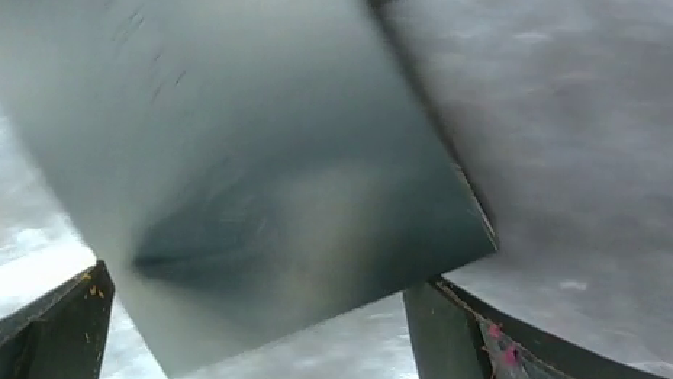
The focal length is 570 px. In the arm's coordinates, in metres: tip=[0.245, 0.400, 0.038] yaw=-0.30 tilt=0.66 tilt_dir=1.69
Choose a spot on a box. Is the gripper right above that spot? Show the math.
Box: pixel (196, 102)
Spot straight below the gripper: (256, 284)
Gap right in the image ≈ -0.014 m
Gap up in the image ≈ 0.047 m
Image right, in the arm's axes = (cos(yaw), sin(yaw)) = (cos(-0.30), sin(-0.30)) = (0.955, -0.296)
Image up, in the arm's axes = (-sin(yaw), cos(yaw)) = (0.296, 0.955)
Move = gap right × image right + gap up × image up = -0.014 × (0.955, -0.296) + 0.047 × (0.296, 0.955) = (0.001, 0.049) m
New position = tip + move = (0.245, 0.400) + (0.001, 0.049) = (0.246, 0.449) m
Length of the move = √(0.001² + 0.049²) = 0.049 m
Lined up (within 0.02 m)? 0.049 ≥ 0.02, so no
